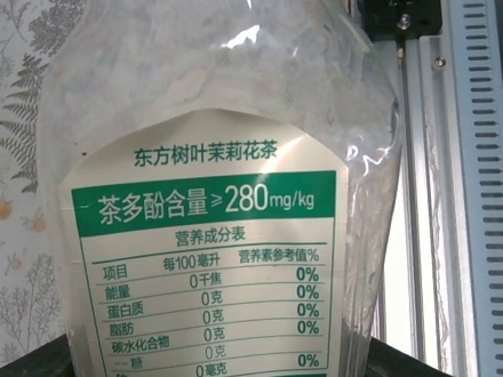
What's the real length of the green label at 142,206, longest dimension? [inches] ~1.6 inches
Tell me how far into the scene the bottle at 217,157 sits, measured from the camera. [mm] ~67 millimeters
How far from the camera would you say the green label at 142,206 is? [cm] ~6.8 centimeters
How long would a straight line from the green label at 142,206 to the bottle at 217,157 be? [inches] ~0.5 inches
